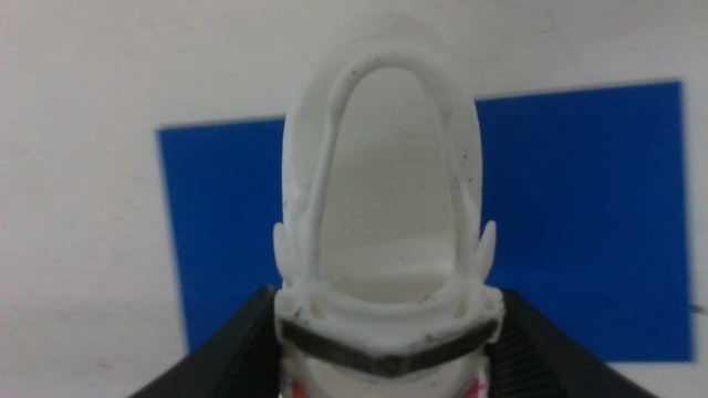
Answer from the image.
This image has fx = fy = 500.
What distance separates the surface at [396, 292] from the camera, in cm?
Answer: Roughly 13.8 cm.
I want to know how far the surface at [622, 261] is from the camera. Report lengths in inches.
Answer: Roughly 7.0 in.
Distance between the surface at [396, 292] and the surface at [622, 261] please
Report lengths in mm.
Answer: Roughly 92 mm.
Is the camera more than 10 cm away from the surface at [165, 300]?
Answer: Yes.
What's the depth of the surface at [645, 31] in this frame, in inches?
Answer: Roughly 6.6 in.
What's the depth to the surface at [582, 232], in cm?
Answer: Roughly 18.0 cm.
